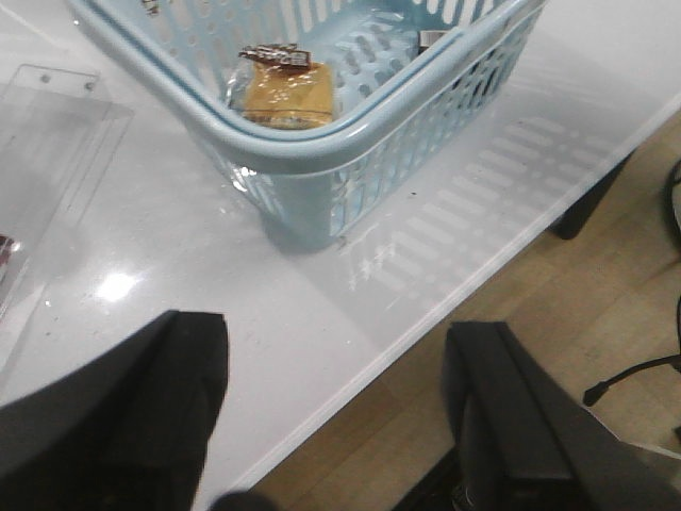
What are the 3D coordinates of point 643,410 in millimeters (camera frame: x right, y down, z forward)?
(585, 346, 1019)

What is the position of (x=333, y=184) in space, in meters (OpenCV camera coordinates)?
(-0.005, -0.029, 0.322)

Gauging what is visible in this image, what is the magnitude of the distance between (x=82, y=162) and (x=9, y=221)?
7.8 cm

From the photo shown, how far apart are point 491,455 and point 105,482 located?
56mm

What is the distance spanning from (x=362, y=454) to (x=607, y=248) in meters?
0.693

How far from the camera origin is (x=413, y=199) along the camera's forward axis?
0.445 m

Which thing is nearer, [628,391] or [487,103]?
[487,103]

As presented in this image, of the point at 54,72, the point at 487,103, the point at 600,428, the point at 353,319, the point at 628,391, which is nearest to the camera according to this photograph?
the point at 600,428

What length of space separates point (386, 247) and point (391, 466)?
0.738m

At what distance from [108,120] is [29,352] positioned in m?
0.220

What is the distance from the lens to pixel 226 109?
26.3cm

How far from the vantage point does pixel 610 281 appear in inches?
44.69

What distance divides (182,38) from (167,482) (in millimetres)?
388

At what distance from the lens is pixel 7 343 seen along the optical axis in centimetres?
39.9

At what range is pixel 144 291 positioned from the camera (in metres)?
0.416

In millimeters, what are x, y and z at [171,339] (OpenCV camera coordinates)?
(-34, 21, 104)

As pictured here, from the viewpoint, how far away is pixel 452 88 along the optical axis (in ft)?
1.199

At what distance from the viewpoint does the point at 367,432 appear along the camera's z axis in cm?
104.3

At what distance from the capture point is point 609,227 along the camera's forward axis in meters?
1.191

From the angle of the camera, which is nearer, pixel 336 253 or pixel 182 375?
pixel 182 375

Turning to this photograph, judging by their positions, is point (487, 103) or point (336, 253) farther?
point (487, 103)

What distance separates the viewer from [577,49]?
1.686 ft

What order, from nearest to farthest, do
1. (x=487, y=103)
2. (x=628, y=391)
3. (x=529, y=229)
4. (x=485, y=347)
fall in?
(x=485, y=347)
(x=529, y=229)
(x=487, y=103)
(x=628, y=391)
